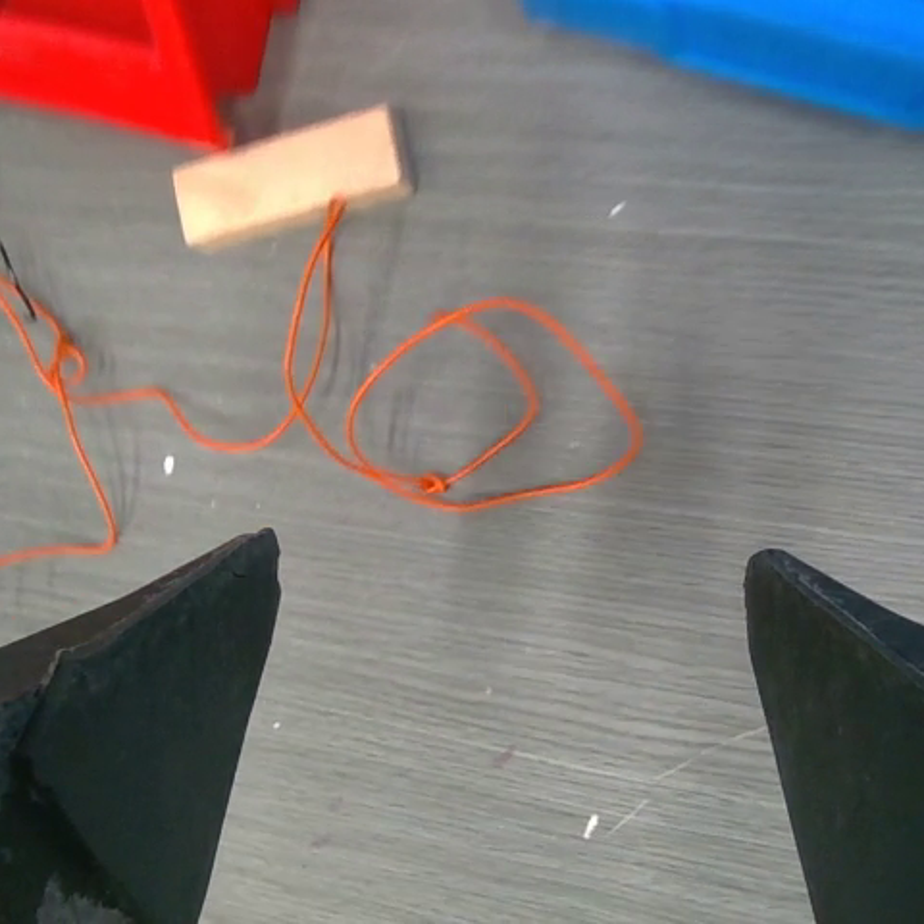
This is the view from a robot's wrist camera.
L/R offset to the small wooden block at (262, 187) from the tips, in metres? left: 0.080 metres
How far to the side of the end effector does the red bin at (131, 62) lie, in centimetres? left: 11.0 centimetres
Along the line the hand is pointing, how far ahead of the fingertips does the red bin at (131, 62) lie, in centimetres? 15.6 centimetres
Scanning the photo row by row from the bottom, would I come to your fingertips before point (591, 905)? no
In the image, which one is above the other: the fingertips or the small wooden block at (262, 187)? the small wooden block at (262, 187)
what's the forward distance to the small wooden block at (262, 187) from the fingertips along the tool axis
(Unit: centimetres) 15.2 centimetres
